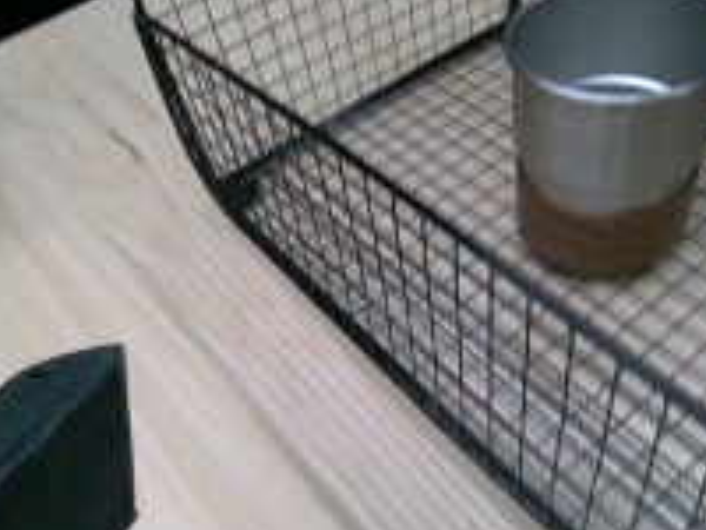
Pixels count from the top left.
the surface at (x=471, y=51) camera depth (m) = 0.437
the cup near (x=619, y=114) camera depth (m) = 0.243
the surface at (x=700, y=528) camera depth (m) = 0.231
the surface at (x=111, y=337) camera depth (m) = 0.332
